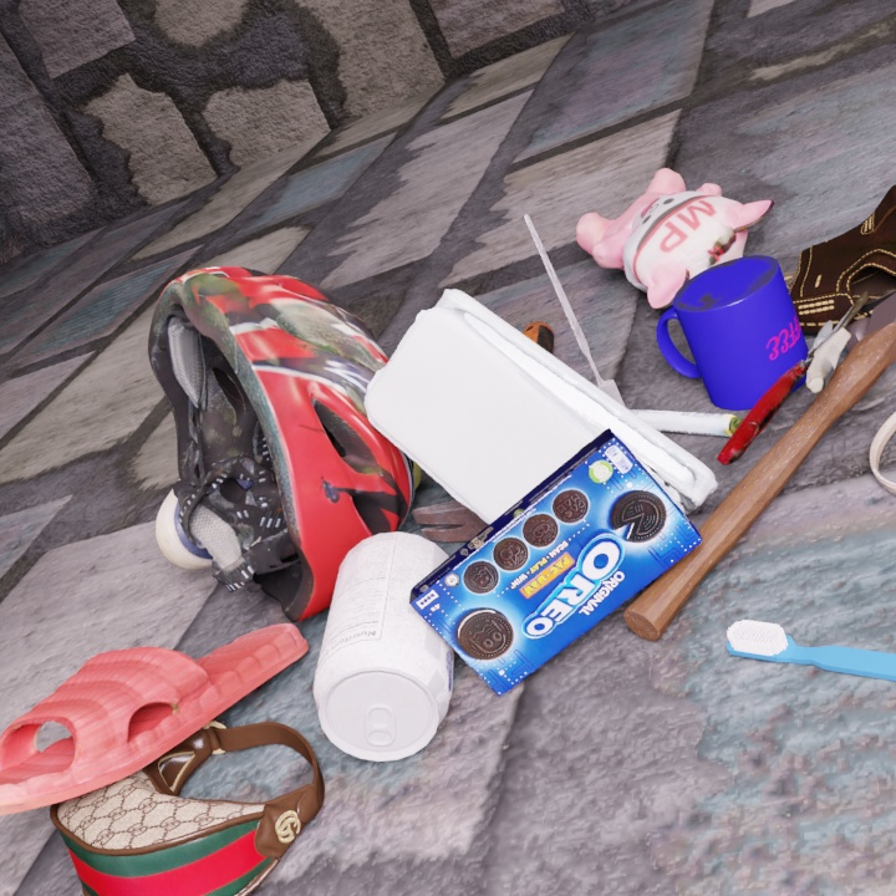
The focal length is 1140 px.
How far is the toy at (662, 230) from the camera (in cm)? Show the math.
Opposite edges: (637, 289), (769, 200)
True size across the line of sight ≈ 14.8 cm
Size in pixels = √((769 - 637)² + (289 - 200)²) = 159 px
Distance from the camera = focal length · true size / size in pixels = 1140 · 14.8 / 159 = 106.1 cm
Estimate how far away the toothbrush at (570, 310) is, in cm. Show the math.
Opposite edges: (524, 216), (619, 402)
True size across the line of sight ≈ 15.6 cm
Size in pixels = √((619 - 524)² + (402 - 216)²) = 209 px
Distance from the camera = focal length · true size / size in pixels = 1140 · 15.6 / 209 = 85.1 cm
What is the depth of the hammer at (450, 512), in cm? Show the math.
Opposite edges: (554, 331), (431, 539)
True size across the line of sight ≈ 19.8 cm
Size in pixels = √((554 - 431)² + (539 - 331)²) = 242 px
Distance from the camera = focal length · true size / size in pixels = 1140 · 19.8 / 242 = 93.3 cm
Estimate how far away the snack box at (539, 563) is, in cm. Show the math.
Opposite edges: (453, 651), (659, 483)
True size across the line of sight ≈ 15.0 cm
Size in pixels = √((659 - 453)² + (651 - 483)²) = 266 px
Distance from the camera = focal length · true size / size in pixels = 1140 · 15.0 / 266 = 64.3 cm
